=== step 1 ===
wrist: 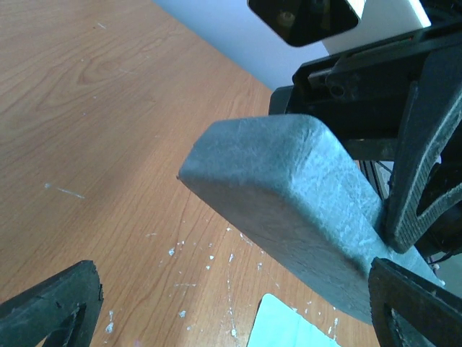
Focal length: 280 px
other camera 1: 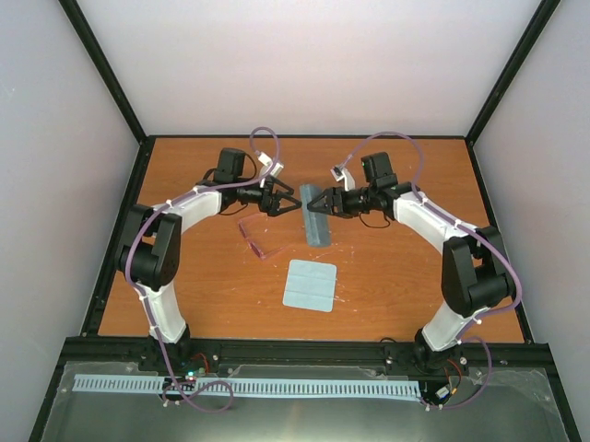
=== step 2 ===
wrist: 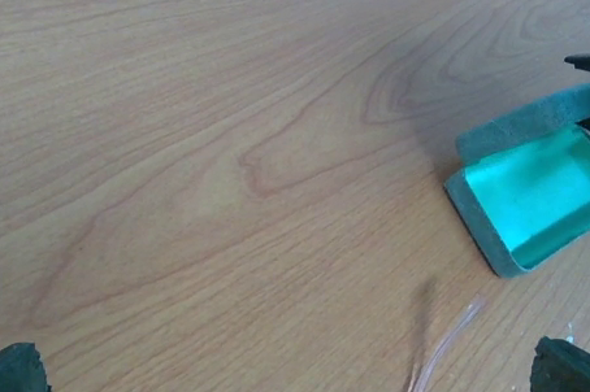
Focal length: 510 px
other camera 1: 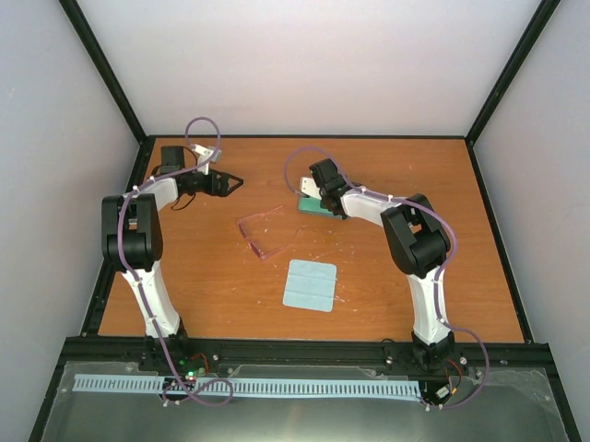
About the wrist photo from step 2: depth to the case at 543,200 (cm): 32
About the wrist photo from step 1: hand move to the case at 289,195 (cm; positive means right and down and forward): (+2, -3, +0)
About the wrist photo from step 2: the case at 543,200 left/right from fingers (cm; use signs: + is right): +16
